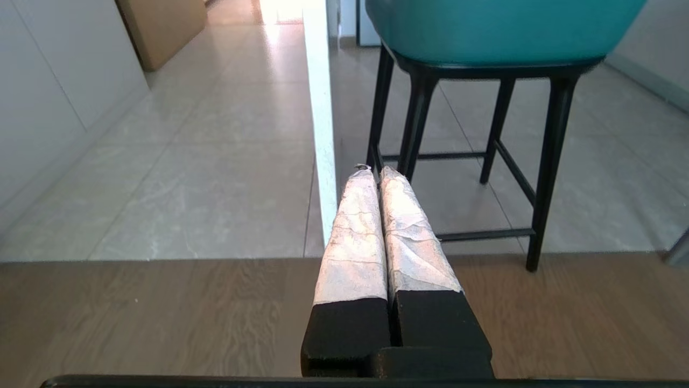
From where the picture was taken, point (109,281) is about ninety-three centimetres away.
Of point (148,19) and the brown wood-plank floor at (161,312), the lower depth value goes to the brown wood-plank floor at (161,312).
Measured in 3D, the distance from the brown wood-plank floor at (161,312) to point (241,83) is one hundred forty centimetres.
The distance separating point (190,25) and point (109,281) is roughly two hundred twenty-two centimetres.
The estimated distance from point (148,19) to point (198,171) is one hundred thirty-one centimetres.
